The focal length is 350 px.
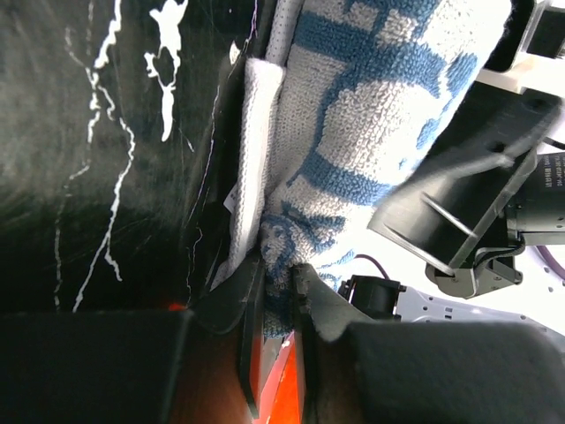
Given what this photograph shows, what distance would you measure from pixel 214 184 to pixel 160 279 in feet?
0.109

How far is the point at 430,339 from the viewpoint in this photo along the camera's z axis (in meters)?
0.033

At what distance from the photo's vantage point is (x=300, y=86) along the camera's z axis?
0.367 feet

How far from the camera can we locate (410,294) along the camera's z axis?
481 millimetres

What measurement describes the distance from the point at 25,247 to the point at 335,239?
0.093m

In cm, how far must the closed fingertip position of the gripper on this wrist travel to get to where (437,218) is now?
8.2

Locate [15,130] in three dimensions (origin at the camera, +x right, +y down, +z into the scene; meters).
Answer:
(-0.034, -0.011, 0.043)

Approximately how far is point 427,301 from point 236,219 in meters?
0.422

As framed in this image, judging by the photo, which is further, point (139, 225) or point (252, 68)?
point (252, 68)

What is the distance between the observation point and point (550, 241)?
0.253 meters

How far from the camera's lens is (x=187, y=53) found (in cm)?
7.3

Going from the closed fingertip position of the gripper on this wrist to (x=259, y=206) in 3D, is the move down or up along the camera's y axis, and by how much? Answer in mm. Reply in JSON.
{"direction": "up", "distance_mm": 23}

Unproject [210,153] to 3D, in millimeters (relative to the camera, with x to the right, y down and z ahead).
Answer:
(-21, -18, 99)

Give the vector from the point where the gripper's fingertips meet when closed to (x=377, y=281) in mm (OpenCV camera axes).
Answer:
(140, 78, 357)

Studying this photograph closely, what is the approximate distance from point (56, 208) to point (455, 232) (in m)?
0.171

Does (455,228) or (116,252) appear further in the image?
(455,228)

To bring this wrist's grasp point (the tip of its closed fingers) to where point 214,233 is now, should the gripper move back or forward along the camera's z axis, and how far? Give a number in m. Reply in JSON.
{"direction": "back", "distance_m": 0.028}

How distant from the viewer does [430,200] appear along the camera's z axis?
15.9cm

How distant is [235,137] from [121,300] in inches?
2.39

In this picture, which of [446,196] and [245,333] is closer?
[245,333]

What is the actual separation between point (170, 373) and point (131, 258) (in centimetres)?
4.4

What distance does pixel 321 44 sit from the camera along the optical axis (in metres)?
0.103

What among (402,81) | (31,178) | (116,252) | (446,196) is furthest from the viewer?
(446,196)

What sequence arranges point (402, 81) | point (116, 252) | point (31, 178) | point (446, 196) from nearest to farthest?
point (31, 178)
point (116, 252)
point (402, 81)
point (446, 196)

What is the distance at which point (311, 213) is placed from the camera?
0.120m

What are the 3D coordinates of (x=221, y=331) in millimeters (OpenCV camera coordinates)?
(-11, 21, 62)

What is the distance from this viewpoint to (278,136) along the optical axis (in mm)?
122
